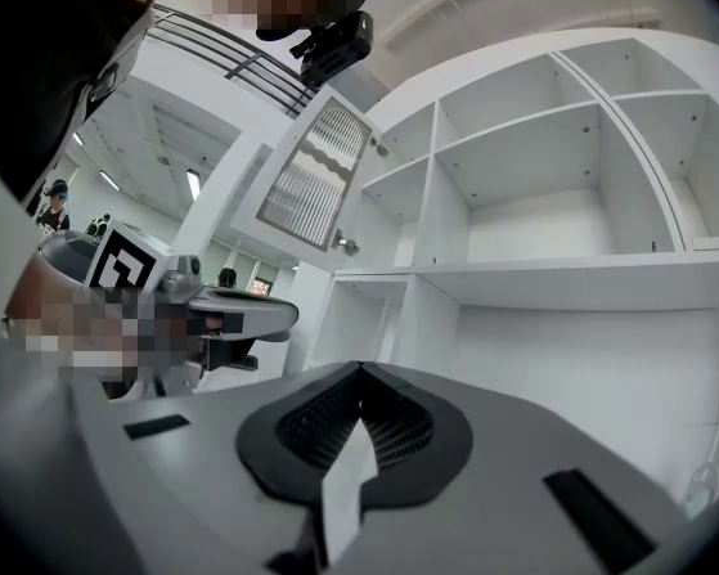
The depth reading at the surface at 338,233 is 0.565 m.
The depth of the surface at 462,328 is 0.475 m.
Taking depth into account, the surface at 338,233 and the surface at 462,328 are 0.441 m apart.
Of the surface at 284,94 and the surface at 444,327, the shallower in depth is the surface at 444,327.
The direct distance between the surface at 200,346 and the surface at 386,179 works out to 0.598 m.
